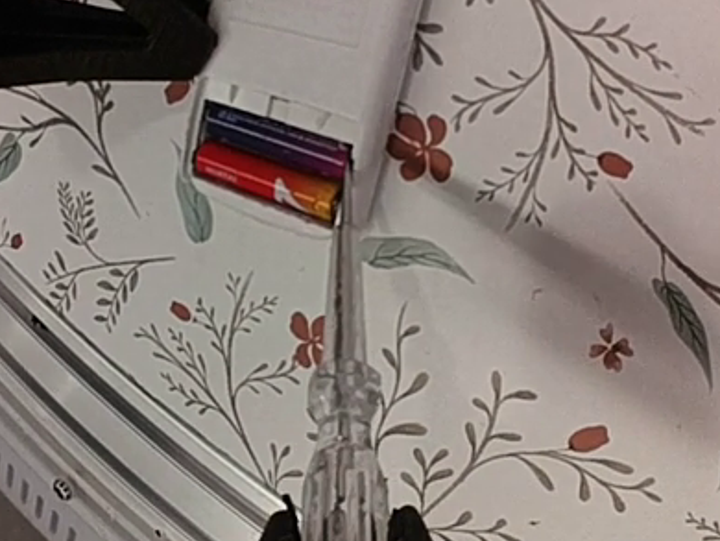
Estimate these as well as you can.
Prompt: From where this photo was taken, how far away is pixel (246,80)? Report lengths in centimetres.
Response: 15.1 cm.

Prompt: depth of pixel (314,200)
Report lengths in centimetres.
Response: 15.2 cm.

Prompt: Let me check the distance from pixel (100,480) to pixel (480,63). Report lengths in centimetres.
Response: 21.4 cm.

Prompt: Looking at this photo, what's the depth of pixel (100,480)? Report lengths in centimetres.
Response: 23.6 cm.

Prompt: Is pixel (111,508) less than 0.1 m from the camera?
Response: No.

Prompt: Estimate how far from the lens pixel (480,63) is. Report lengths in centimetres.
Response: 14.4 cm.

